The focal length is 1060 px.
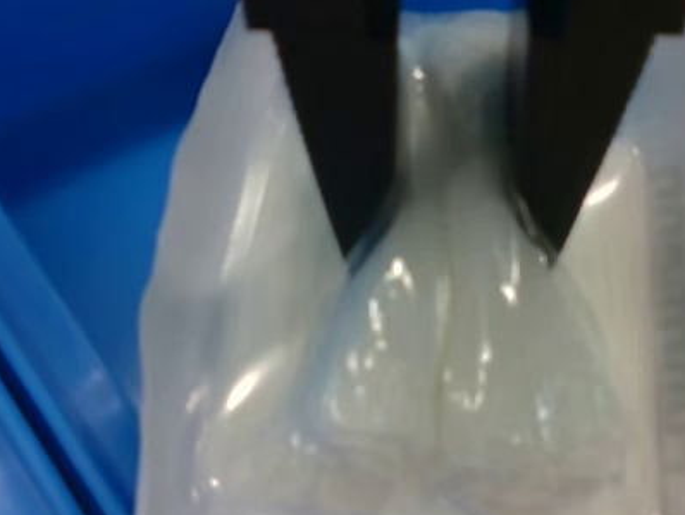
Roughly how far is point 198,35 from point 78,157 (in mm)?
47

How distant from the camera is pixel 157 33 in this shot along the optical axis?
0.930 feet

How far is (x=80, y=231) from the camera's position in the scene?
0.957 feet

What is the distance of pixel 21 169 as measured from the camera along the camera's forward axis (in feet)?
0.95

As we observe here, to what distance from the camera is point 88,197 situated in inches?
11.67

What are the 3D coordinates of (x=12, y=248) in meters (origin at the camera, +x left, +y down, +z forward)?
(0.047, -0.001, 0.155)

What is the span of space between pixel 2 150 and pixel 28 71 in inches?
1.00

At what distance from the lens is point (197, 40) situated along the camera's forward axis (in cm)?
29.4

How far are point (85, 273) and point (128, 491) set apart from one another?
5.96 inches

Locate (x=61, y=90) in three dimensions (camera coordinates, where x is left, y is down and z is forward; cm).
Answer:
(7.1, -4.2, 28.0)

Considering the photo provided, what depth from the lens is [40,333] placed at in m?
0.15

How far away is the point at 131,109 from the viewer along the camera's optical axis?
29.8 cm

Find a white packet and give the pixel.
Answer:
[477,426]

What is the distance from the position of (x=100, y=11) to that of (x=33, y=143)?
0.139 ft

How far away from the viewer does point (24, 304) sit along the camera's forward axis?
0.498ft
